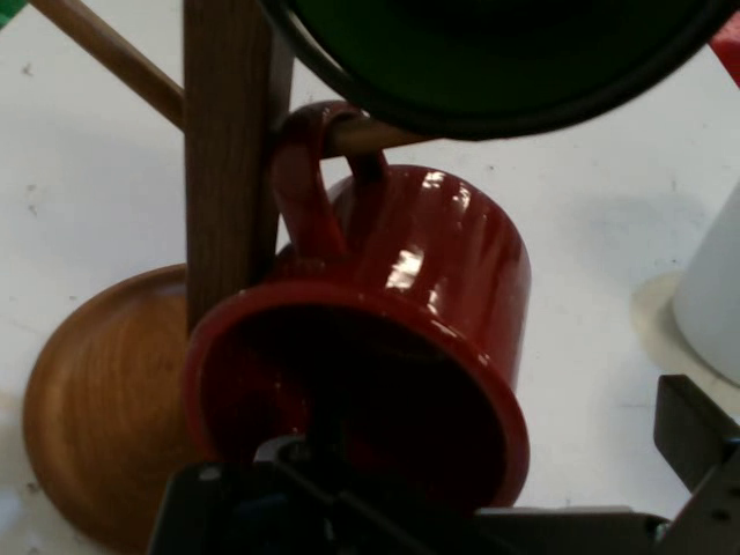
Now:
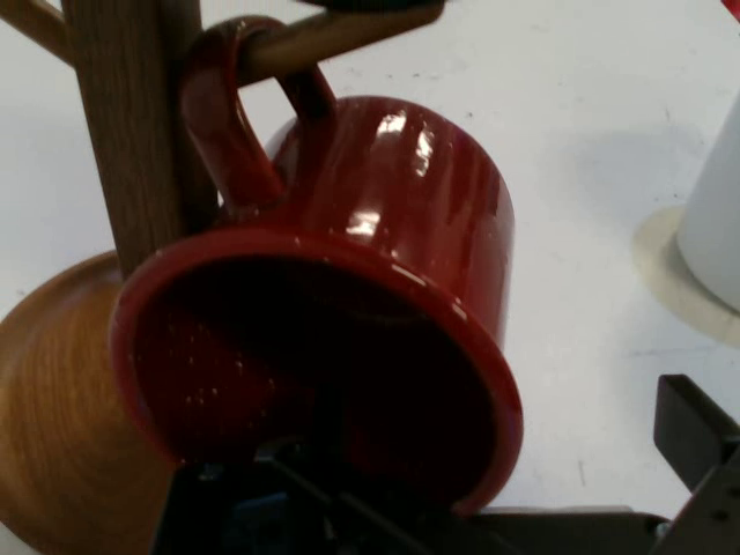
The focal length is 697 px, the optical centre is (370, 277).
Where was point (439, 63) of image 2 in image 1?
hidden
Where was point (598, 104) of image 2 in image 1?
[609, 167]
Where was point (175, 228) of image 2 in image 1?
[243, 267]
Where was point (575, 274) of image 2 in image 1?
[576, 327]
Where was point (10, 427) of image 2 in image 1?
[64, 421]
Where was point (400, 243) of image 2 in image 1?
[439, 301]
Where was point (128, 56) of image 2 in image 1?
[232, 127]
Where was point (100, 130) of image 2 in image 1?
[194, 180]
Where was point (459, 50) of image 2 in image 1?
hidden
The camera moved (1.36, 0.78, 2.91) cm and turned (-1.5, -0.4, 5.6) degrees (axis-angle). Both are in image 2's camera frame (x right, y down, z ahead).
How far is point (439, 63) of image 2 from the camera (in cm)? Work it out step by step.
Match in image 1: hidden, so can't triangulate
Depth by eye: about 48.4 cm
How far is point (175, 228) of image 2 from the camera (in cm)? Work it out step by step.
Match in image 1: (243, 267)
Lens distortion: small
Corrected for the turn = (243, 267) rotated by (1.5, 0.4, -5.6) degrees = (247, 261)
Parallax in x = 247 - 175 = 72 px
Pixels from centre = 247 - 370 = -123 px
Depth = (focal length * move right - pixels from centre * move ahead) / parallax = (697 * 1.36 - (-123) * 2.91) / 72 = (947.92 - (-357.93)) / 72 = 1305.85 / 72 = 18.1 cm
